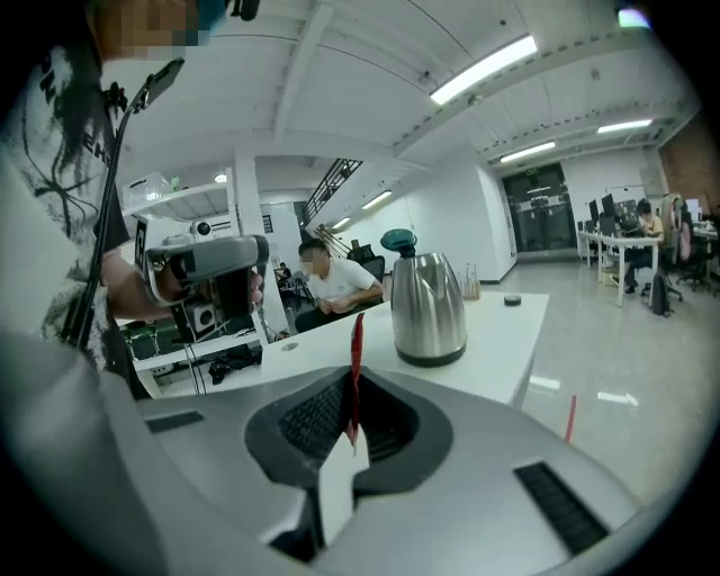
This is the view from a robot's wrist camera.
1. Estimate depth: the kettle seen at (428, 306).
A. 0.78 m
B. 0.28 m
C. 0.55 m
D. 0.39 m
B
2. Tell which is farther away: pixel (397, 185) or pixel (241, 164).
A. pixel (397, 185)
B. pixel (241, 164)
A
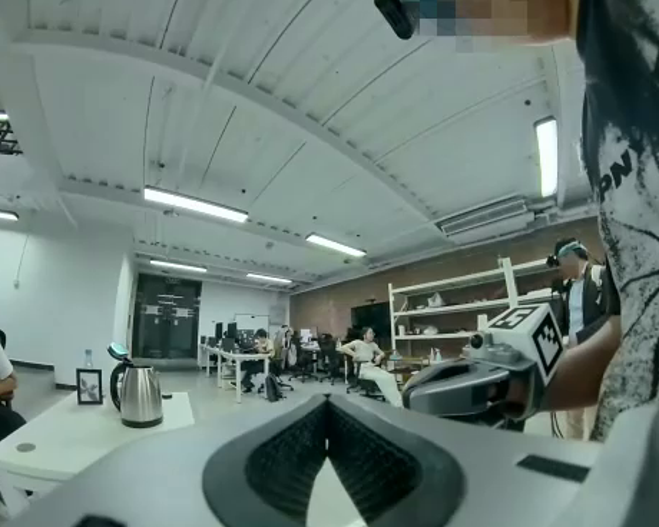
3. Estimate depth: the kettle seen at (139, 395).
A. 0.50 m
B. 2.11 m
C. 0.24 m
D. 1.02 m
A
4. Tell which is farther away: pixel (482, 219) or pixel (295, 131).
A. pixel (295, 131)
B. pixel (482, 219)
B
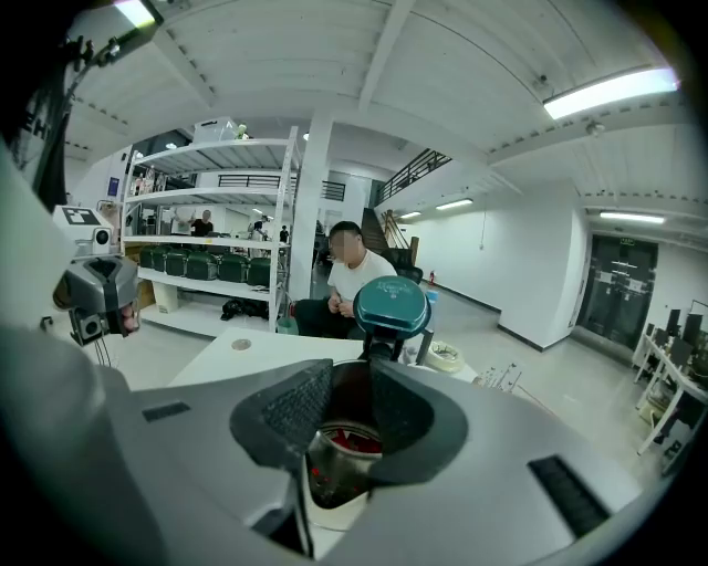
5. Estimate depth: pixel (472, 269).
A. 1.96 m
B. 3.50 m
B
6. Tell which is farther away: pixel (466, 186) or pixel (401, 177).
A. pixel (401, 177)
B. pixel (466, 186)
A
